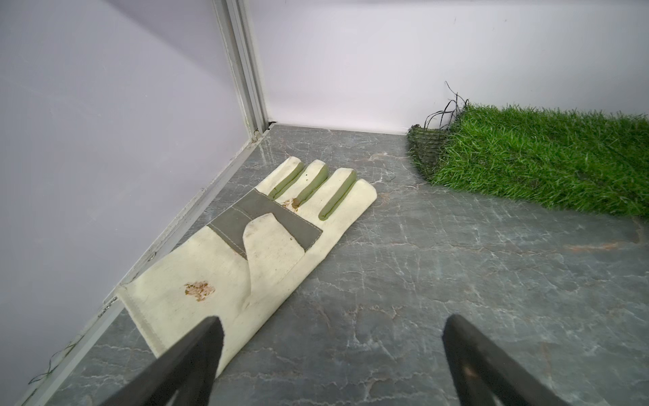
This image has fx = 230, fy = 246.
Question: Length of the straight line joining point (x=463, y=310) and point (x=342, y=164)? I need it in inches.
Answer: About 8.7 in.

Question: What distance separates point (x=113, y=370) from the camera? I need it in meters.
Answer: About 0.173 m.

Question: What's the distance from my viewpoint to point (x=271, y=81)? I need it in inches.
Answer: About 17.0 in.

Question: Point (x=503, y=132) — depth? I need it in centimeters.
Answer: About 27.2 cm.

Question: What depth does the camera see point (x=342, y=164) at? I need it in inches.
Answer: About 13.4 in.

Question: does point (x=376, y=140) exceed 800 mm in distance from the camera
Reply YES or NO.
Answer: NO.

